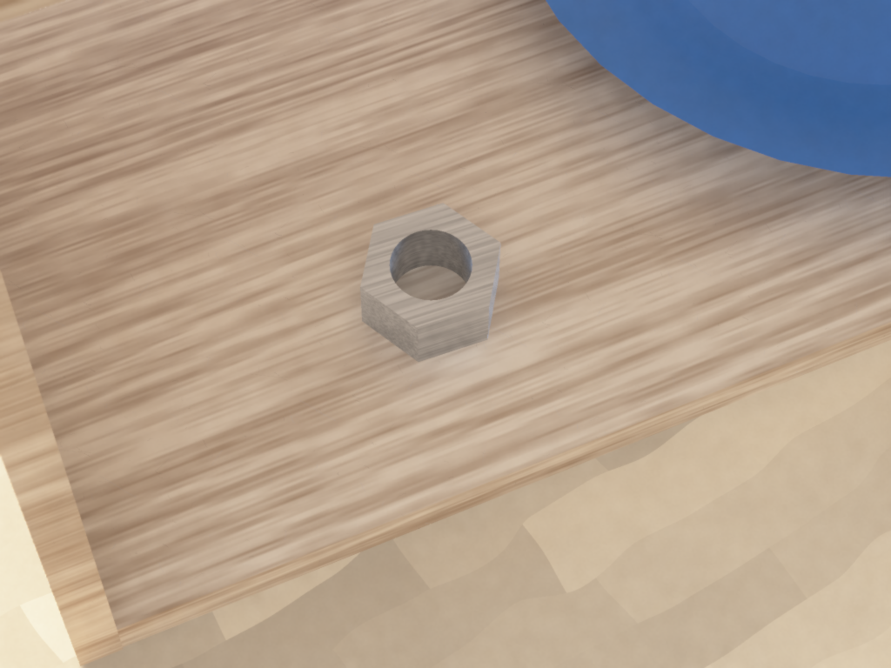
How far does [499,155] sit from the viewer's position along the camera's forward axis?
57.9 cm

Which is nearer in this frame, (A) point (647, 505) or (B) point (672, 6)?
(A) point (647, 505)

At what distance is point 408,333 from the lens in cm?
53.9

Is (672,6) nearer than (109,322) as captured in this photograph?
No

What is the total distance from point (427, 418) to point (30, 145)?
0.435 feet

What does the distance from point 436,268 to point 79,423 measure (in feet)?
0.322

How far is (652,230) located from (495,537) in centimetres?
9.2

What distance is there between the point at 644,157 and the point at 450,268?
0.203 feet

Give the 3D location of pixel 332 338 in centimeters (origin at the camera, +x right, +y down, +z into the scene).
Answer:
(-2.8, 0.1, 55.1)

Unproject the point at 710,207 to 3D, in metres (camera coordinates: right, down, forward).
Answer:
(0.069, -0.033, 0.571)

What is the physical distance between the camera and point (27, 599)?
0.527 metres

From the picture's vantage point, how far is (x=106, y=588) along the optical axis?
51.7 cm

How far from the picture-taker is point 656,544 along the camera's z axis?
1.756 ft

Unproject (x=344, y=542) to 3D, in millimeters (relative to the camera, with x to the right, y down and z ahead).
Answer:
(-24, 50, 525)

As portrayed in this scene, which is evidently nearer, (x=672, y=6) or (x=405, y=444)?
(x=405, y=444)

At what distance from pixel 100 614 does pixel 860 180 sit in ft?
0.746

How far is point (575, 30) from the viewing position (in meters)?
0.569

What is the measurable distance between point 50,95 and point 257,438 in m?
0.119

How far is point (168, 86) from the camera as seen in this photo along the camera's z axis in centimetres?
58.9

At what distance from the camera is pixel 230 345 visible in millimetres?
550

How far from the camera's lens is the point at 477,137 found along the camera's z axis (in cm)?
58.2
